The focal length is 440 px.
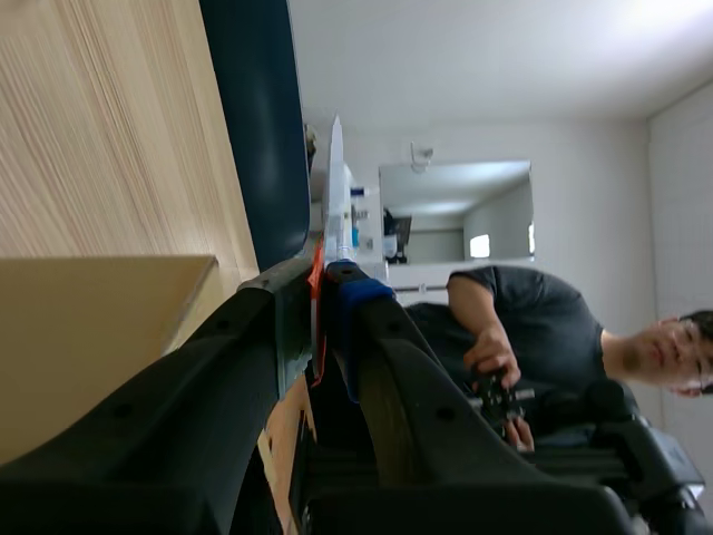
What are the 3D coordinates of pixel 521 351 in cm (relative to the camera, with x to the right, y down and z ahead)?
(39.9, 21.8, 109.3)

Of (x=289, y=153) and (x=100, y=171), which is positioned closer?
(x=100, y=171)

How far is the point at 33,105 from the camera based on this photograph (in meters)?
0.223

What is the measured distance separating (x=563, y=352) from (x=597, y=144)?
7.135 ft

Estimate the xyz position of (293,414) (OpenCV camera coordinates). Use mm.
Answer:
(-128, 275, 802)

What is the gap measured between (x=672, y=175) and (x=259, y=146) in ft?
9.084

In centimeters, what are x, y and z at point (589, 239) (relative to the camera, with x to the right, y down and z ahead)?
(144.7, -16.6, 276.4)

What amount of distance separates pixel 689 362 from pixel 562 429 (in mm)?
326

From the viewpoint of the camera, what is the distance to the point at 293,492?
77.4 cm

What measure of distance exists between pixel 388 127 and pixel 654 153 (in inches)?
65.23

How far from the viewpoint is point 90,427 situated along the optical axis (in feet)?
0.195

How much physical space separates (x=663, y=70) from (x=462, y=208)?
165.5cm

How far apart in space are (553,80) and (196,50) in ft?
7.314

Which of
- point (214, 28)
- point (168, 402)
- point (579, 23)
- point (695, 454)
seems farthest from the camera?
point (695, 454)

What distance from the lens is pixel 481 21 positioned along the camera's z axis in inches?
66.85

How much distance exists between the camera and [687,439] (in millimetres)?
2531

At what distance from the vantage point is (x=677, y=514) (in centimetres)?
76.6

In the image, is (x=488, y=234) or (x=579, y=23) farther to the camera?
(x=488, y=234)

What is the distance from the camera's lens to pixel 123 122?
302mm

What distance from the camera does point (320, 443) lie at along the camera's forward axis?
1.018 m

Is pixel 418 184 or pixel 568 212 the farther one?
pixel 418 184

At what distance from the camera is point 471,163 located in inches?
111.44

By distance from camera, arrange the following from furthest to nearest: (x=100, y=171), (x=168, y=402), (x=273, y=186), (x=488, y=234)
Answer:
(x=488, y=234), (x=273, y=186), (x=100, y=171), (x=168, y=402)
